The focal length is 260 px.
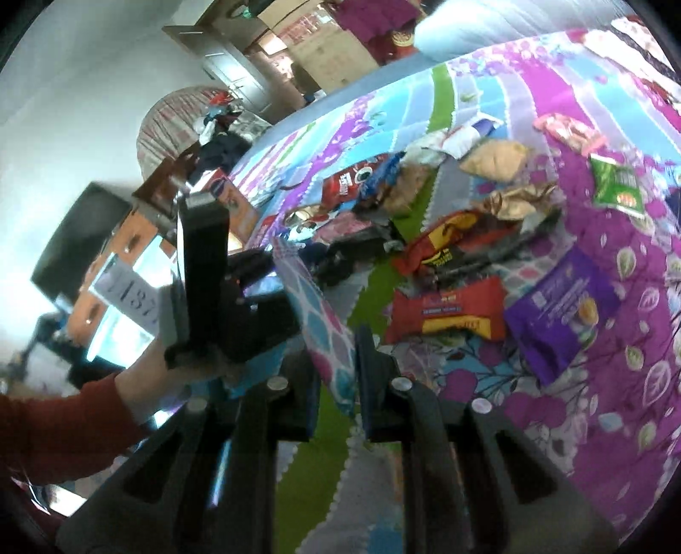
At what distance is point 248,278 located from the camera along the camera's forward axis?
0.765 ft

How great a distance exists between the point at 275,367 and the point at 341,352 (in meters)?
0.157

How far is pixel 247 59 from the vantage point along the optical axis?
2213mm

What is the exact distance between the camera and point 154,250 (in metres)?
0.567

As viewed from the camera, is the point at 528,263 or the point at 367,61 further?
the point at 367,61

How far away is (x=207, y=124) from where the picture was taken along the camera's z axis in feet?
5.849

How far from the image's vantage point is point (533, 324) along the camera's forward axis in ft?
0.382

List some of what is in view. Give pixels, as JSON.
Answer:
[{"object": "purple pouch", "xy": [562, 311]}]

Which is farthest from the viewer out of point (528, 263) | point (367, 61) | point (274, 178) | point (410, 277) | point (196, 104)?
point (196, 104)

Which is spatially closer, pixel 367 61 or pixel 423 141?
pixel 423 141

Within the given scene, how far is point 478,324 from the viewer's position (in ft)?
0.459

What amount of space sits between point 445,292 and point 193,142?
246.5cm

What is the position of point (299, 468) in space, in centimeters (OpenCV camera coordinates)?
(-2.6, 14.2, 14.8)

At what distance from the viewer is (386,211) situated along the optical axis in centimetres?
27.0

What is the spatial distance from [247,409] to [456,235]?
18.0 cm

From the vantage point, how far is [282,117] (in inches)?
95.08

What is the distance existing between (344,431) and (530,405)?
0.386 ft

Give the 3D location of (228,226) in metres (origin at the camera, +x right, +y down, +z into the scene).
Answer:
(-0.061, -0.025, 0.138)
